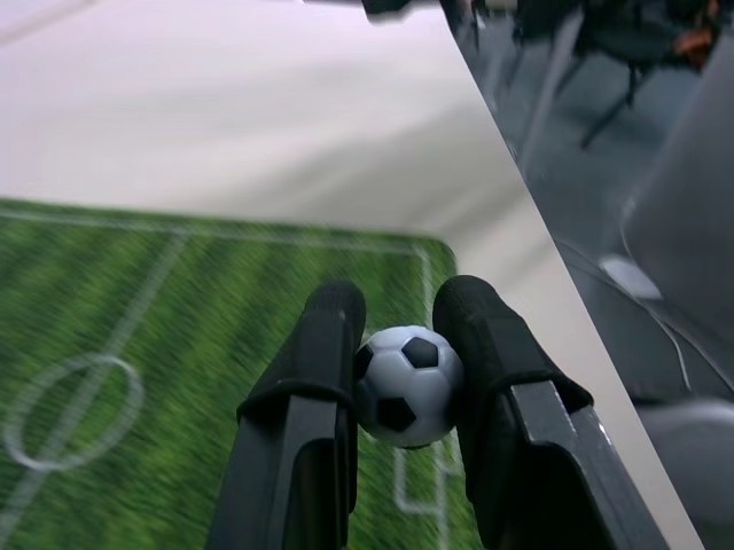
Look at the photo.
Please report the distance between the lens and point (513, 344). About 6.9 cm.
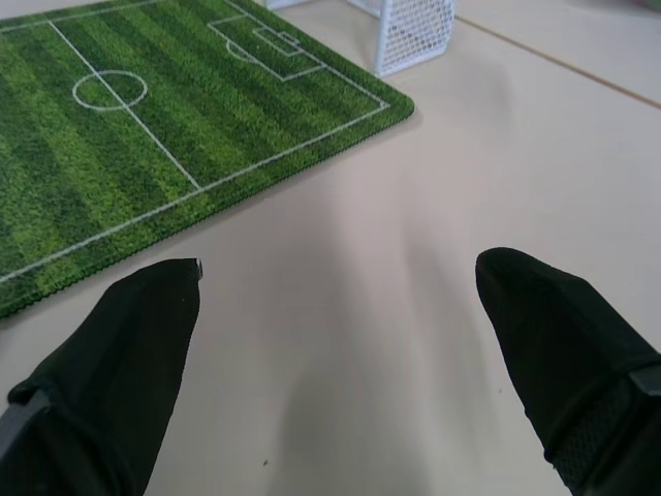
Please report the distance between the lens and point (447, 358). About 11.8 cm.
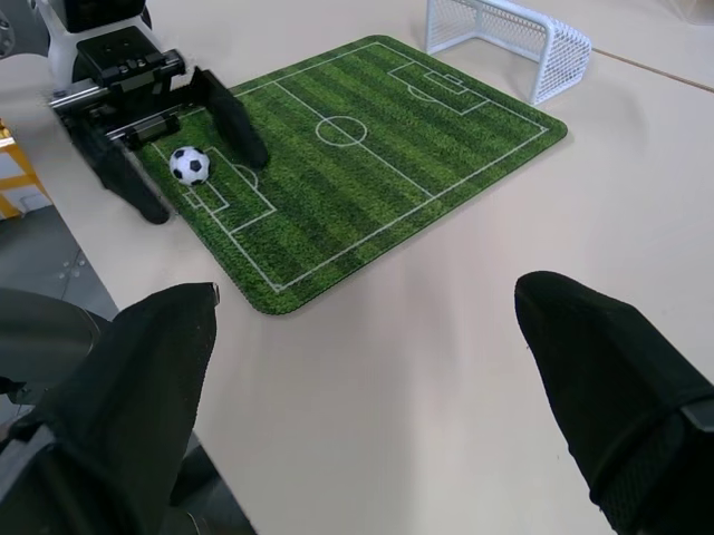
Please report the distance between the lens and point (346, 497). About 15.1 cm.
